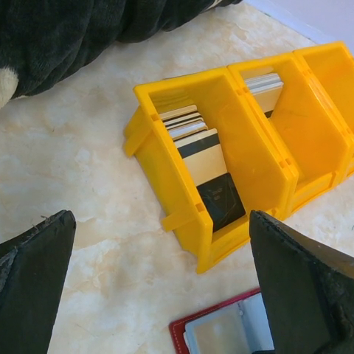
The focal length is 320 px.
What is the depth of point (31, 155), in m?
0.308
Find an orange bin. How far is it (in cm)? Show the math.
Location: (256, 155)
Opposite edges: (211, 69), (302, 207)
Span in pixels = sqrt((302 - 211)^2 + (207 - 69)^2) = 165 px
Actual span: about 19.1 cm
Depth = focal length * actual span / span in pixels = 320 * 19.1 / 165 = 37.0 cm
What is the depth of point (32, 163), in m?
0.306
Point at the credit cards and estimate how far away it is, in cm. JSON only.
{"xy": [204, 158], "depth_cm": 35.5}
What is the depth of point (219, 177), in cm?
36.5
